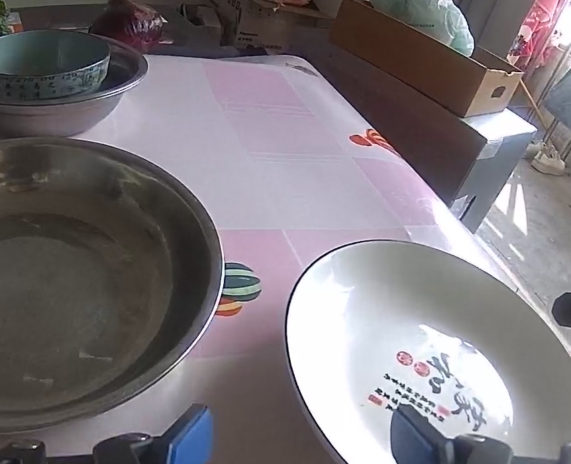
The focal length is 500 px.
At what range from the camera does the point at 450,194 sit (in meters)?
1.014

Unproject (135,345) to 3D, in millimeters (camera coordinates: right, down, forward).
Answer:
(-72, 52, 223)

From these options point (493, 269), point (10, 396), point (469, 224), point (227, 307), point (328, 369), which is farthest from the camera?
point (469, 224)

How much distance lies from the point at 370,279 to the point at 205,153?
17.9 cm

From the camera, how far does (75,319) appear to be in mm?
230

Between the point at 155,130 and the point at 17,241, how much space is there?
0.180 m

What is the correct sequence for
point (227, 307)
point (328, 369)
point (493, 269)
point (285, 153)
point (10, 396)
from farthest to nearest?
point (285, 153)
point (493, 269)
point (227, 307)
point (328, 369)
point (10, 396)

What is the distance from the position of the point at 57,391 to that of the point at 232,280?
124 mm

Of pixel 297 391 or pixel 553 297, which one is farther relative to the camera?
pixel 553 297

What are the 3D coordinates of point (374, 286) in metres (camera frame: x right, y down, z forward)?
(0.054, 0.032, 0.293)

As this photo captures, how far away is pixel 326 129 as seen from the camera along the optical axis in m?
0.491

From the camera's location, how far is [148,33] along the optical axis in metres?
0.615

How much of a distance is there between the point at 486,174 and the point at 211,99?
0.787 meters

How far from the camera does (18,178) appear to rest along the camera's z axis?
0.899ft

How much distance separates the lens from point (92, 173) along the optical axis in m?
0.284

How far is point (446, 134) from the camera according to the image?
3.244 feet

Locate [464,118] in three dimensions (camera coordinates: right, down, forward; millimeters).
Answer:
(370, -246, 972)

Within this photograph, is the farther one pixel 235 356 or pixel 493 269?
pixel 493 269

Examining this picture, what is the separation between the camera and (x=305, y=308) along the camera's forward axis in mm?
243

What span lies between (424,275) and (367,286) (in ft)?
0.138

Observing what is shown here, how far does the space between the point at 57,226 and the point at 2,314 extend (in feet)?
0.236

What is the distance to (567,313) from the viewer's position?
0.235 meters
